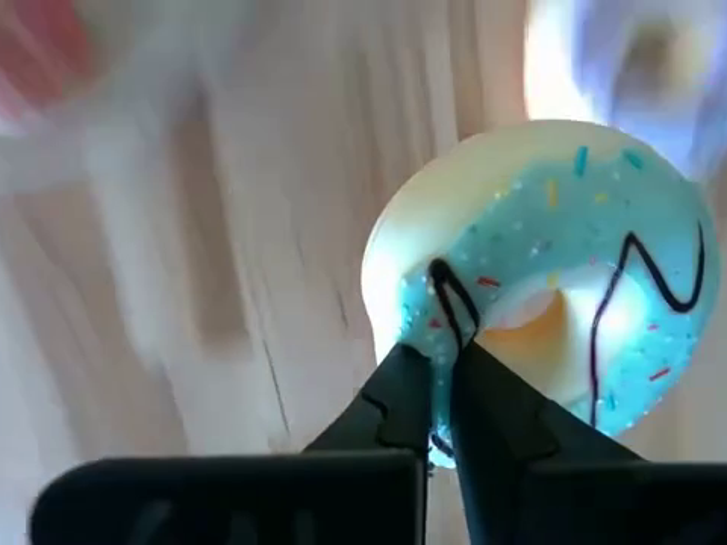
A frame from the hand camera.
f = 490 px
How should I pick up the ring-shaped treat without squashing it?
Grip it gently by one side of the ring.
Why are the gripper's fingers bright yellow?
They aren't yellow; they're black.
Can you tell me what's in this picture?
A black gripper is at a toy-like donut with blue-green icing, dark zigzag lines and colorful sprinkles on a pale wood-look surface, with blurry pink-red and lavender items near the top corners.
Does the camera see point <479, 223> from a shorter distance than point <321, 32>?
yes
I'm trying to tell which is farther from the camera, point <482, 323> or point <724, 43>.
point <724, 43>
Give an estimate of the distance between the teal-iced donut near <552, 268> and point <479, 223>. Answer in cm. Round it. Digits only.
2
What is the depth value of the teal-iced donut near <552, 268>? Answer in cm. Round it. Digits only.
9
